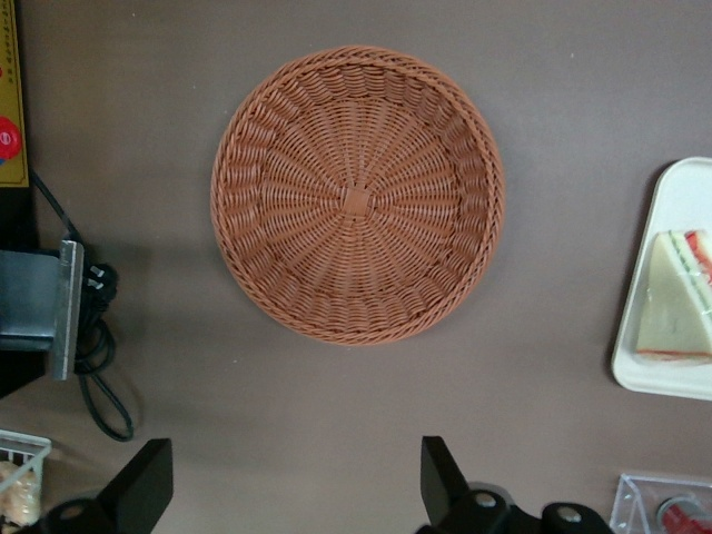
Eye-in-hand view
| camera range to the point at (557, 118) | 458mm |
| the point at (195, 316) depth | 523mm |
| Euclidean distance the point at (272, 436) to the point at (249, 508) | 114mm |
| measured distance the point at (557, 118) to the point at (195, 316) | 470mm |
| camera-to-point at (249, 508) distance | 573mm |
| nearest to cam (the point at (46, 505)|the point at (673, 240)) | the point at (673, 240) |
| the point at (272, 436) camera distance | 549mm |
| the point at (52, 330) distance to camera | 481mm |
